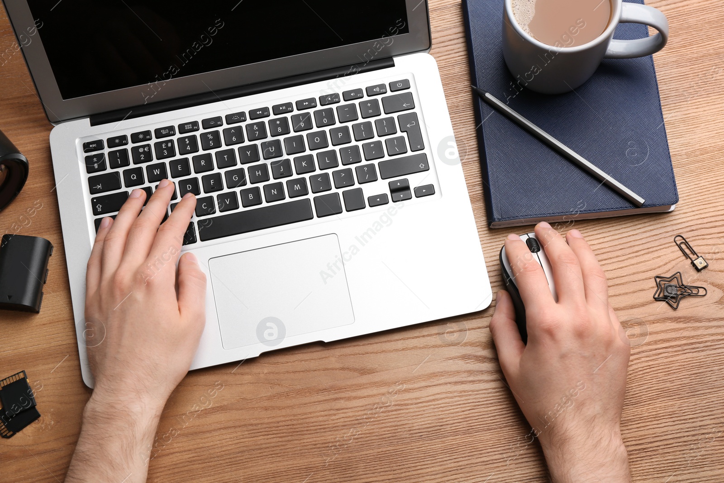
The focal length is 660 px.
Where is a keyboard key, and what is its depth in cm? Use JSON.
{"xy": [258, 219], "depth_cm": 52.7}
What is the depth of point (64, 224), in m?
0.54
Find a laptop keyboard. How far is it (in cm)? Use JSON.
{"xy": [272, 160], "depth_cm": 53.5}
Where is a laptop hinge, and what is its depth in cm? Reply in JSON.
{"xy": [240, 92], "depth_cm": 55.3}
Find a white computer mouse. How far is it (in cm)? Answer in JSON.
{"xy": [512, 279], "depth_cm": 51.5}
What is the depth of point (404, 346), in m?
0.52
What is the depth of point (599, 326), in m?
0.50
